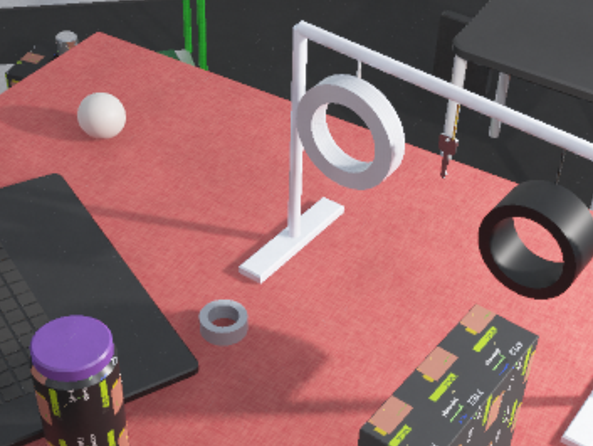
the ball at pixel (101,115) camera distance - 1300 mm.
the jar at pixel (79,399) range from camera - 856 mm.
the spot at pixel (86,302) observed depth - 1098 mm.
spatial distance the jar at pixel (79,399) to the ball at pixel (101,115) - 524 mm.
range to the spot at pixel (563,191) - 918 mm.
